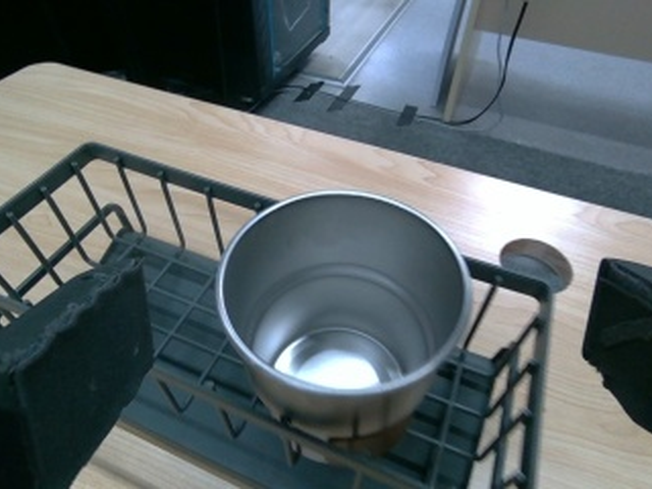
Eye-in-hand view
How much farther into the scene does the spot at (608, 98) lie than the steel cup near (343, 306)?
1.565 m.
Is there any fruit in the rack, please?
No, there is no fruit in the rack.
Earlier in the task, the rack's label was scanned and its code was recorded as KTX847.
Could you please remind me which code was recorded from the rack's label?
KTX847
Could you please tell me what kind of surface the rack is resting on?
A light wood-grain tabletop
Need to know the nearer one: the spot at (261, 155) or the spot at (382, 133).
The spot at (261, 155).
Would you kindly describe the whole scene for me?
An open metal cup sits in a dark wire rack on a light wood-grain table, with dark gripper fingers at the left and right edges. The table has a round hole near its far side. Beyond it, the floor is visible with some dark tape and a black cable.
